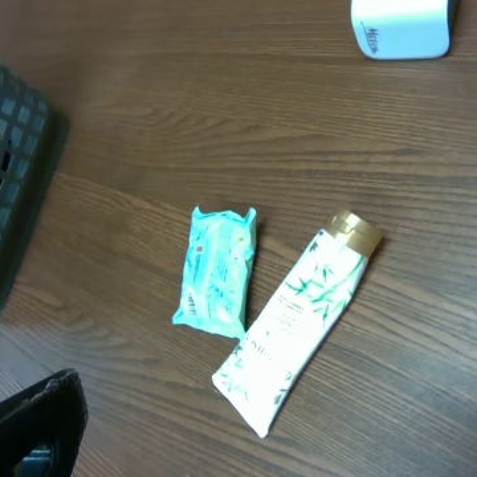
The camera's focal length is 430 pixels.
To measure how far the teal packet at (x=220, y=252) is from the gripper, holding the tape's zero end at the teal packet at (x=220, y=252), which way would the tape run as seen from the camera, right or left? Right.
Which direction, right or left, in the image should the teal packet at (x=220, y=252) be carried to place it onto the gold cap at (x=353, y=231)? Right.
